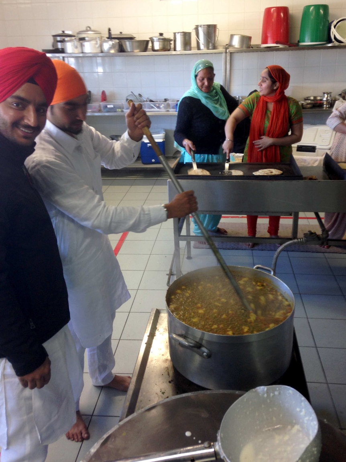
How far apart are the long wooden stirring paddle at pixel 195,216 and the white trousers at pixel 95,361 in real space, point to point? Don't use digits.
Three feet.

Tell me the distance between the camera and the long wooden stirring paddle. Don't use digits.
Eight feet.

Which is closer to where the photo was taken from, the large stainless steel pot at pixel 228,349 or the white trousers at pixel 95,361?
The large stainless steel pot.

